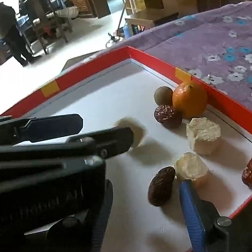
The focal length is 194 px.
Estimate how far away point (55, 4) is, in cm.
240.8
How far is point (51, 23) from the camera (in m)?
2.322
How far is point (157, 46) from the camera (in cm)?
30.2
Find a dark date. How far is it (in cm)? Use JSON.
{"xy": [161, 186], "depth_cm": 13.0}
